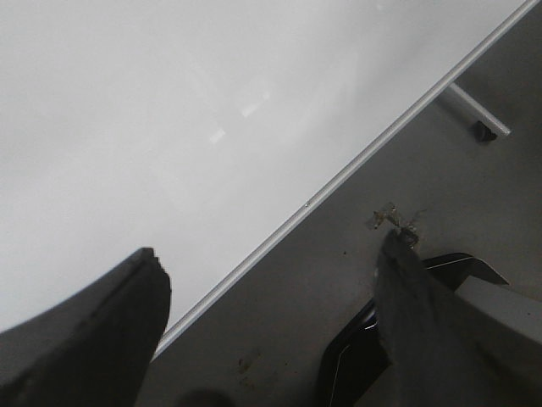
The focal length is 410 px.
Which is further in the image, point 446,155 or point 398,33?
point 446,155

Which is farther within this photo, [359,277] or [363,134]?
[359,277]

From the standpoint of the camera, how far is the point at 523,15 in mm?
523

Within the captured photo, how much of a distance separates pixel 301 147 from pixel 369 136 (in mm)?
103

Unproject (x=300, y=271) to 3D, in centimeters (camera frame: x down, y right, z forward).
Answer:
(24.1, 7.9, 114.8)

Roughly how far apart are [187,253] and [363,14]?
0.919ft

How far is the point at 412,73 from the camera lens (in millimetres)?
473

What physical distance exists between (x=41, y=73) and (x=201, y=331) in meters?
0.97

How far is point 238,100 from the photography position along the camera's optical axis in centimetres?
35.6

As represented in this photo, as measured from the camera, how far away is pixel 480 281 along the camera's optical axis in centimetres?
87.8

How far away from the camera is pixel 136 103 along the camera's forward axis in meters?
0.31

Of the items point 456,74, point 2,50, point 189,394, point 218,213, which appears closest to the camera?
point 2,50

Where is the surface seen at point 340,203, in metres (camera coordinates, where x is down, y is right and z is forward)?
(0.056, 0.199, 1.195)

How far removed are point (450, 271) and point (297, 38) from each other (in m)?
0.84

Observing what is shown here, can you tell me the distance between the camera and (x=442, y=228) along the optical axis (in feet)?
3.82

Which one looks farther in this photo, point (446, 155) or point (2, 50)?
point (446, 155)

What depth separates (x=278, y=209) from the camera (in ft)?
1.48

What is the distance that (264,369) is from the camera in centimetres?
108.2

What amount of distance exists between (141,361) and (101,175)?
24.2 cm

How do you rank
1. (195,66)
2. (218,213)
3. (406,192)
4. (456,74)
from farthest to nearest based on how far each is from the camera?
1. (406,192)
2. (456,74)
3. (218,213)
4. (195,66)

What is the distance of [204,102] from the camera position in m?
0.34

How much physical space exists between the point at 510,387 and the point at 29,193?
307mm

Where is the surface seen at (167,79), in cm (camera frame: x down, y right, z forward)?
(-7.8, -7.8, 31.1)
